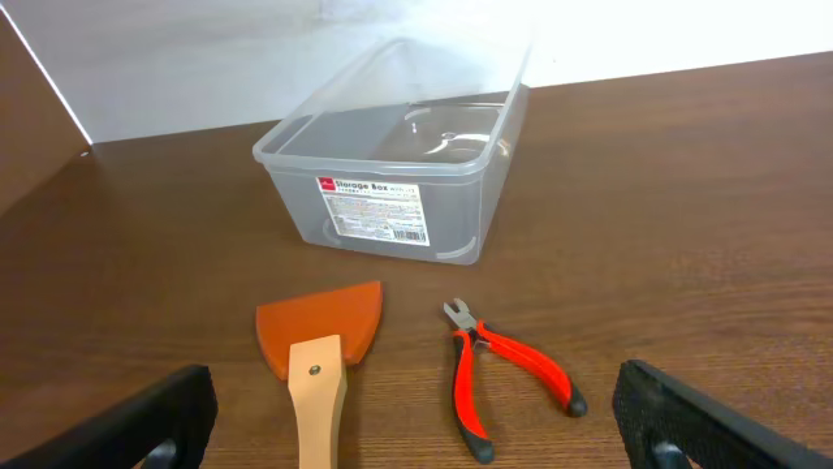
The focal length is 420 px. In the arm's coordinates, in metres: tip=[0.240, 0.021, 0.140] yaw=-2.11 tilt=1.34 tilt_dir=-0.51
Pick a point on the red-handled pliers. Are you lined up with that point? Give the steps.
Red-handled pliers: pixel (523, 357)
Where the gripper would land if lowered straight down: below the picture
Offset right in the picture ≈ 0.047 m
Offset up in the picture ≈ 0.102 m
Picture right, in the arm's axes = (cos(yaw), sin(yaw)) = (cos(-2.11), sin(-2.11)) = (-0.513, -0.858)
Picture up, in the arm's axes = (-sin(yaw), cos(yaw)) = (0.858, -0.513)
Move = offset right × picture right + offset up × picture up = 0.047 × (-0.513, -0.858) + 0.102 × (0.858, -0.513) = (0.063, -0.093) m
Target = tip + move = (0.240, 0.021) + (0.063, -0.093) = (0.303, -0.072) m
Distance to move = √(0.063² + (-0.093)²) = 0.112 m
Lined up (within 0.02 m)? 0.112 ≥ 0.02, so no
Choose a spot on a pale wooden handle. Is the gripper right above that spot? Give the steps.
Pale wooden handle: pixel (318, 397)
Where the gripper would land if lowered straight down: below the picture
Offset right in the picture ≈ -0.077 m
Offset up in the picture ≈ 0.081 m
Picture right, in the arm's axes = (cos(yaw), sin(yaw)) = (cos(-2.11), sin(-2.11)) = (-0.513, -0.858)
Picture up, in the arm's axes = (-sin(yaw), cos(yaw)) = (0.858, -0.513)
Move = offset right × picture right + offset up × picture up = -0.077 × (-0.513, -0.858) + 0.081 × (0.858, -0.513) = (0.109, 0.025) m
Target = tip + move = (0.240, 0.021) + (0.109, 0.025) = (0.349, 0.046) m
Distance to move = √(0.109² + 0.025²) = 0.112 m
Lined up (within 0.02 m)? 0.112 ≥ 0.02, so no
